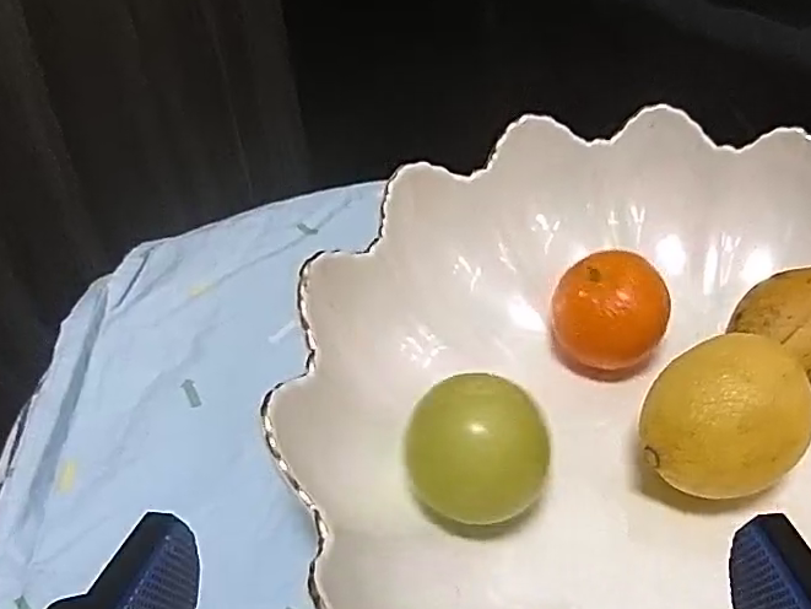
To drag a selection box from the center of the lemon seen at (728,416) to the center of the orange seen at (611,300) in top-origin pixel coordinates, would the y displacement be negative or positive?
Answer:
negative
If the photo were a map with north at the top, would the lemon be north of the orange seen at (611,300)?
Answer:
no
